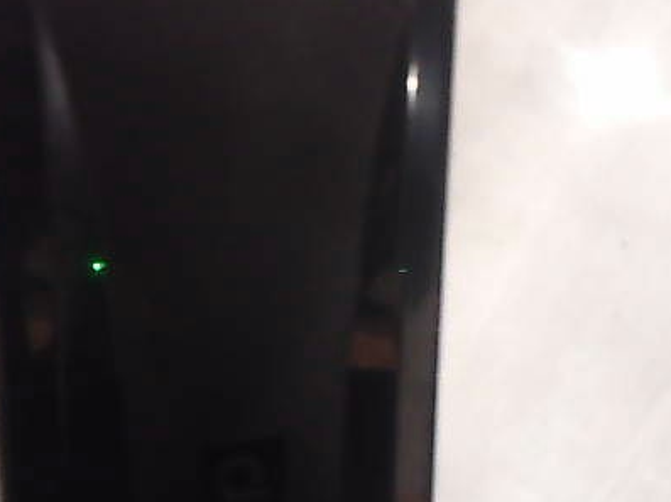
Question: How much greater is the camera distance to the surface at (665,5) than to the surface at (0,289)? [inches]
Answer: 2.1 inches

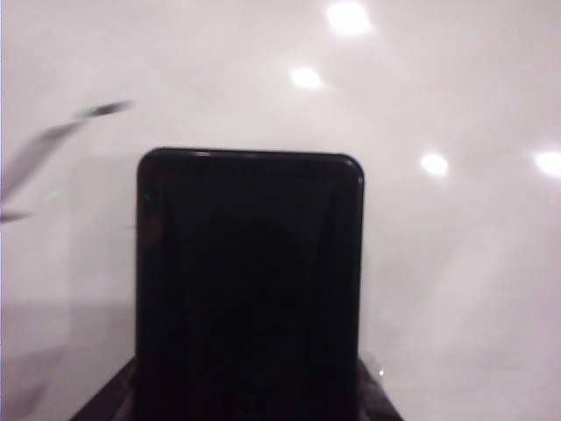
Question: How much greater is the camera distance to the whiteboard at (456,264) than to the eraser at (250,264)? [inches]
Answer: 1.1 inches

